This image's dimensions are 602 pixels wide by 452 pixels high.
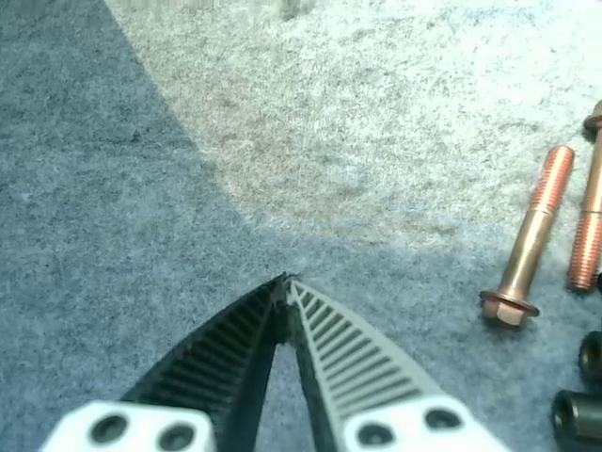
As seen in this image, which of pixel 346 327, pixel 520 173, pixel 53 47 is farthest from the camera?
pixel 53 47

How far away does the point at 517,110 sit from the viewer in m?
0.176

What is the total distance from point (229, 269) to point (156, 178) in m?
0.055

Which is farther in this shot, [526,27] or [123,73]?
[123,73]

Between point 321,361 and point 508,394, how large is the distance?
0.097 metres

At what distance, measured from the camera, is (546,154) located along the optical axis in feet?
0.560

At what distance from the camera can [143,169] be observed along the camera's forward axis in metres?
0.196

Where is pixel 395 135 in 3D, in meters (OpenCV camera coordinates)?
(0.041, -0.039, 0.182)

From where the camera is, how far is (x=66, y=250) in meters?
0.193

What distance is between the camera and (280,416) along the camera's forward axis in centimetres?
16.5

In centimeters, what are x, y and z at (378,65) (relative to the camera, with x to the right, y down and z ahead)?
(3.5, -7.1, 18.9)

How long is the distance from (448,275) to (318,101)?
0.093 meters

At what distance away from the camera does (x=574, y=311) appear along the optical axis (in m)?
0.157

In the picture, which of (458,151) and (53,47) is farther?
(53,47)

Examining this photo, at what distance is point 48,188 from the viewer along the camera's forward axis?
20.1 cm

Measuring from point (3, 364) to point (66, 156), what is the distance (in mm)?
97

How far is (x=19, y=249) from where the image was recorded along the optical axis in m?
0.197

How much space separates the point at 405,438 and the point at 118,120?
0.189m

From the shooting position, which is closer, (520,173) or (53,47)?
(520,173)

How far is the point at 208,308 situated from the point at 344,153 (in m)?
0.088

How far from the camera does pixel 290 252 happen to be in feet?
0.583

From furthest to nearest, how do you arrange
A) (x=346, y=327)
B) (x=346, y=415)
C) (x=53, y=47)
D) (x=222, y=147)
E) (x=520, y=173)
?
(x=53, y=47) → (x=222, y=147) → (x=520, y=173) → (x=346, y=327) → (x=346, y=415)

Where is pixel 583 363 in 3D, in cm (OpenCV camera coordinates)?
(10.0, 4.9, 15.0)
